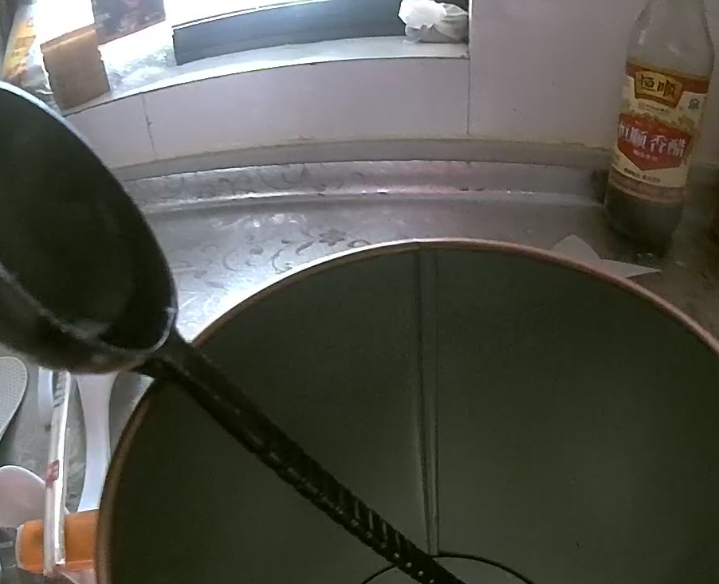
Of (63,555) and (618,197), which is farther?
(618,197)

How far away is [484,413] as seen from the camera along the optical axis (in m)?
0.12

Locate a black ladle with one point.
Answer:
(47, 229)

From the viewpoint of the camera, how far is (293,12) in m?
0.44

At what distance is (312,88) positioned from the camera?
387 millimetres

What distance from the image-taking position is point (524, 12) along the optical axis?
0.32m

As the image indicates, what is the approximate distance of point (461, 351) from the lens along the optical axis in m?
0.11

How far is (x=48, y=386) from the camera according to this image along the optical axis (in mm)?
259

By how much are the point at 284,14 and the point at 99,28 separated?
0.616 feet

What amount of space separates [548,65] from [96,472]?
40.5cm

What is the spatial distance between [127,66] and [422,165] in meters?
0.32

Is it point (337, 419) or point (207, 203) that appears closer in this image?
point (337, 419)

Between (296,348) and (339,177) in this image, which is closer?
(296,348)

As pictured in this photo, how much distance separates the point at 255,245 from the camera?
37.5cm

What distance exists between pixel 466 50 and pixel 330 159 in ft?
0.48

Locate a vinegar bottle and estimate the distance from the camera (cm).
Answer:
(661, 102), 26.8 cm

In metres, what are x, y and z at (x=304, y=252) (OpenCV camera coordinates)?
(-0.041, -0.029, 0.359)

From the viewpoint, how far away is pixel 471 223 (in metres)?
0.37

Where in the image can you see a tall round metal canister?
[717,389]

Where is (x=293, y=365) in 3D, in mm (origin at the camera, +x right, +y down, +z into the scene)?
(-15, 16, 107)
